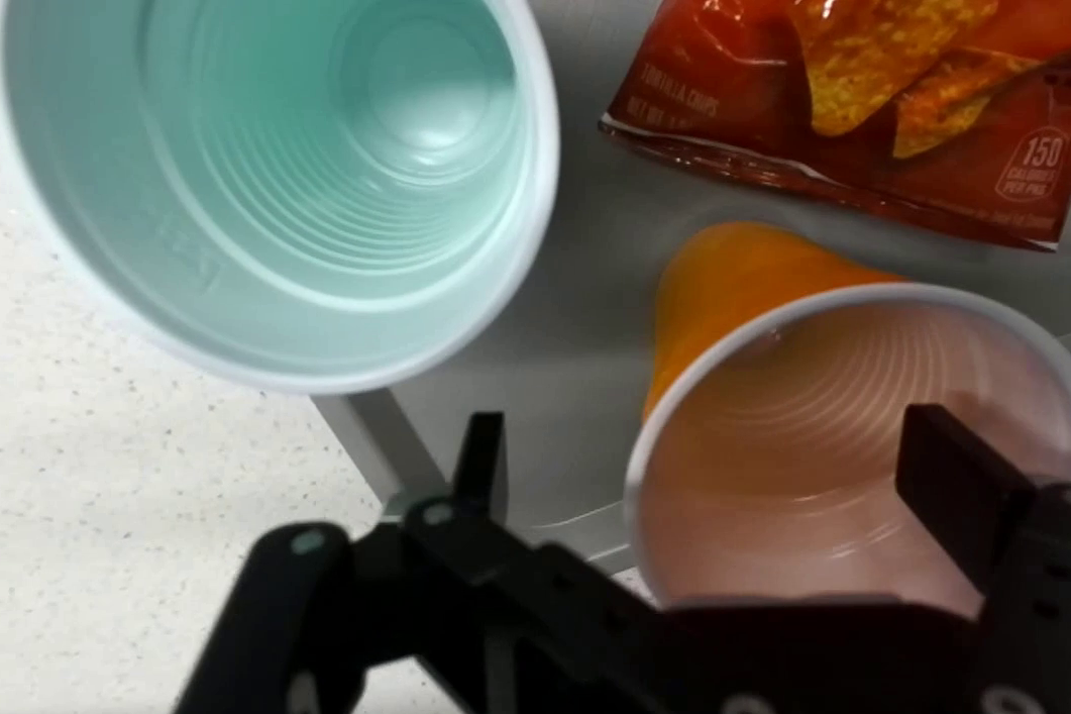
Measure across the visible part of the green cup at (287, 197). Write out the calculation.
Physical size: about 8.9 cm
Endpoints: (27, 197), (553, 197)
Size in pixels = 553 - 27 = 526 px
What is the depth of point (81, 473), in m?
0.292
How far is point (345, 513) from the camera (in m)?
0.297
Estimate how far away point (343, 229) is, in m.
0.189
